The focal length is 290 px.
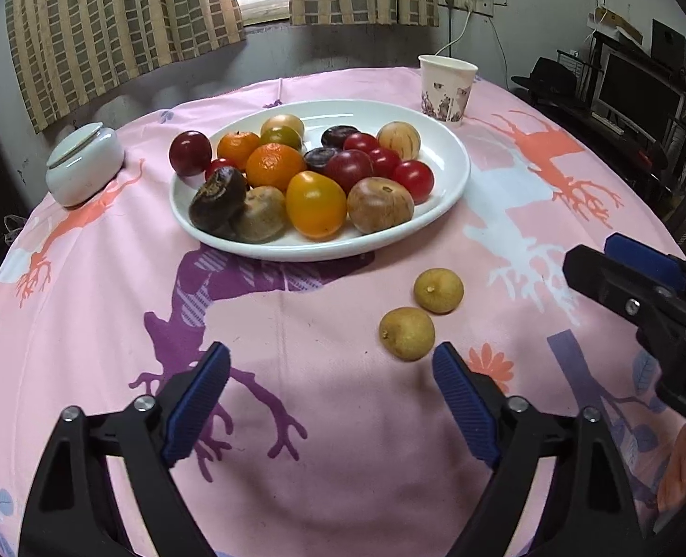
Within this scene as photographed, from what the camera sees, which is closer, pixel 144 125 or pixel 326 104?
pixel 326 104

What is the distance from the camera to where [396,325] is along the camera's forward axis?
0.137 metres

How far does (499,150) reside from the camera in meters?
0.265

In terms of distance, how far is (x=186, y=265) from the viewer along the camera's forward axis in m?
0.184

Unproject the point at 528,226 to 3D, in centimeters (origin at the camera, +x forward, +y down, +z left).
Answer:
(19.6, -4.0, -14.9)

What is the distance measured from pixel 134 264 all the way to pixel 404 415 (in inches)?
8.79

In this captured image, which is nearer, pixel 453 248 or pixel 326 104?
pixel 453 248

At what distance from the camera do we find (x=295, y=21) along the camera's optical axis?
22.57 inches

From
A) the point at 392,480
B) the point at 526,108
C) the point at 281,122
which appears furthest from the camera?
the point at 526,108

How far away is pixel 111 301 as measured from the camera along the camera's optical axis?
0.171 metres

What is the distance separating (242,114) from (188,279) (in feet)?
0.979

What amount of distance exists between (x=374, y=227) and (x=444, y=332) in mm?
71

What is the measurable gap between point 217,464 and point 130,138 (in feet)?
1.667

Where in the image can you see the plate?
(453, 173)

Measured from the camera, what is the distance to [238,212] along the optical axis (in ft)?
0.554

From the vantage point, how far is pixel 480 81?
0.419 m

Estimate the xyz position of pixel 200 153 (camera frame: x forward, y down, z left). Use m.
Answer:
(0.204, -0.103, 0.118)

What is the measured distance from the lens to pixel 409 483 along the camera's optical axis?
106mm
